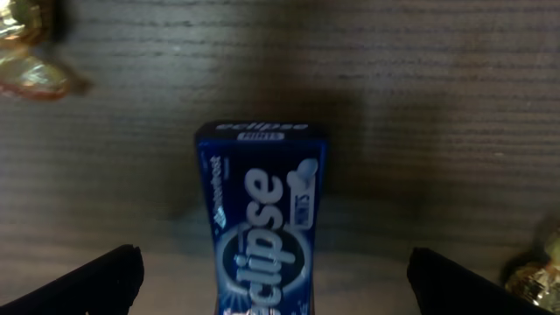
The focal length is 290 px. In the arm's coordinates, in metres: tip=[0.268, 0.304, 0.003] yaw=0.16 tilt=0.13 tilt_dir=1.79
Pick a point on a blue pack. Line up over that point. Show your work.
Blue pack: pixel (261, 157)
Where the gripper would land: (279, 248)
Error right in the image ≈ -0.006 m
Error up in the image ≈ 0.037 m
Image right, in the arm's axes = (cos(yaw), sin(yaw)) = (cos(0.16), sin(0.16)) = (0.987, 0.159)
Image up, in the arm's axes = (-sin(yaw), cos(yaw)) = (-0.159, 0.987)
Move = error right * image right + error up * image up = -0.006 * (0.987, 0.159) + 0.037 * (-0.159, 0.987) = (-0.012, 0.036) m
Goal = tip + move = (0.268, 0.304) + (-0.012, 0.036) = (0.256, 0.340) m
Length of the move = sqrt((-0.012)^2 + 0.036^2) = 0.038 m
Lined up before moving (within 0.02 m)? 0.038 >= 0.02, so no
